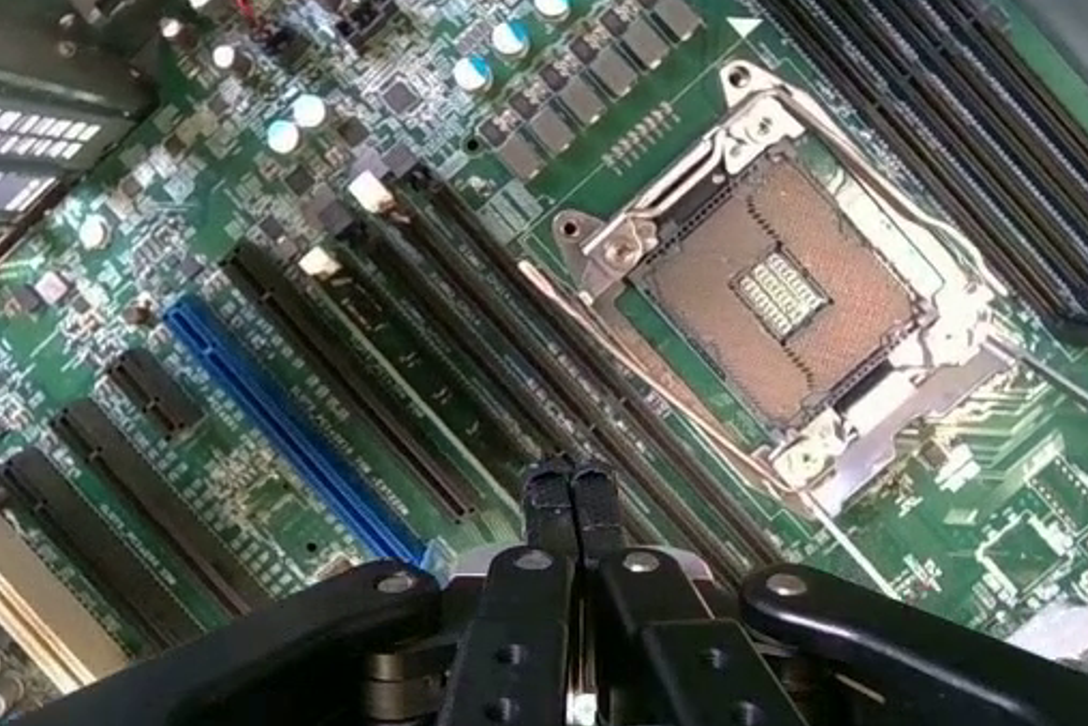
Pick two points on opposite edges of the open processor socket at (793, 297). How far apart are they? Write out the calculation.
Actual span ≈ 8.5 cm
Endpoints: (665, 175), (920, 417)
Span in pixels = sqrt((920 - 665)^2 + (417 - 175)^2) = 352 px
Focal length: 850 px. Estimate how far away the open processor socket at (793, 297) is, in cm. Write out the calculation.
Depth = focal length * actual span / span in pixels = 850 * 8.5 / 352 = 20.5 cm
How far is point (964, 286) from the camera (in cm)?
21.1
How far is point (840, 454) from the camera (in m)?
0.208
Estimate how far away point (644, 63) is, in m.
0.206
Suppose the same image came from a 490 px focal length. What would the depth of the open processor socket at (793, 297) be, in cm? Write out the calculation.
Depth = focal length * actual span / span in pixels = 490 * 8.5 / 352 = 11.8 cm
